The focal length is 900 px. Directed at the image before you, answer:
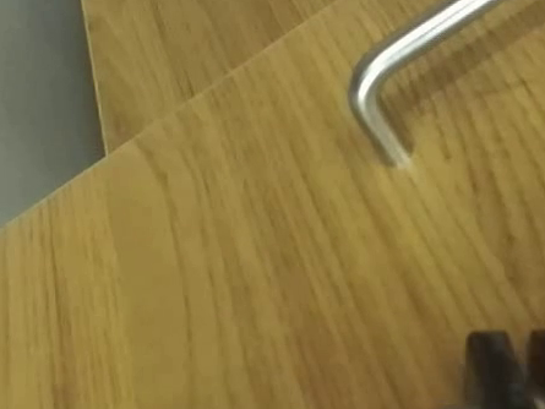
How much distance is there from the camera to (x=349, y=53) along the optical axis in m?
0.255

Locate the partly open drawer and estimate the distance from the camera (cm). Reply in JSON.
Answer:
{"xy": [249, 325], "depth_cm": 22.1}

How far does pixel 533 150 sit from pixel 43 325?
0.491 feet

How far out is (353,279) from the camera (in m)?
0.210

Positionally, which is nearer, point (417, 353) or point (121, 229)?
point (417, 353)

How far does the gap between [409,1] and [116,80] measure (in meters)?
0.369

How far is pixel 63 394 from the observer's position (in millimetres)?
245

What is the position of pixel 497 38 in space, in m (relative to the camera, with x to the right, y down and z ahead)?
(0.057, -0.042, 0.225)

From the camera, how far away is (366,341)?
0.652 ft

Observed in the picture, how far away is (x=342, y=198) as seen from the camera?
226 mm

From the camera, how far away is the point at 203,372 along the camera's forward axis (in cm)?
22.1

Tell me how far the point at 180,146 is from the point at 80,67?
0.560 meters

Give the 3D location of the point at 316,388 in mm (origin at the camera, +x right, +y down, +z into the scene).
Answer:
(10, 42, 199)

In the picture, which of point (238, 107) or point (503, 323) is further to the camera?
point (238, 107)

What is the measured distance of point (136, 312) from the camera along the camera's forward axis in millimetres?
247

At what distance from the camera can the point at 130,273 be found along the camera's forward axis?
25.7 cm

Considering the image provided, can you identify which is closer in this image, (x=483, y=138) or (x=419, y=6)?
(x=483, y=138)

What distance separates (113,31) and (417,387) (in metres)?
0.499
